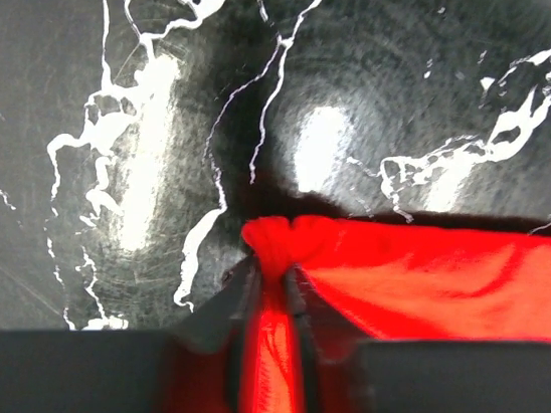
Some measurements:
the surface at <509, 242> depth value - 16.0 cm.
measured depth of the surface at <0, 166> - 13.3 cm.
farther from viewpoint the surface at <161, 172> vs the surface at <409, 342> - The surface at <161, 172>.
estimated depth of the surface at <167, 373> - 3.9 cm.
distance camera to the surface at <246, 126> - 13.4 cm.
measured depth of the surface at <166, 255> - 15.4 cm.
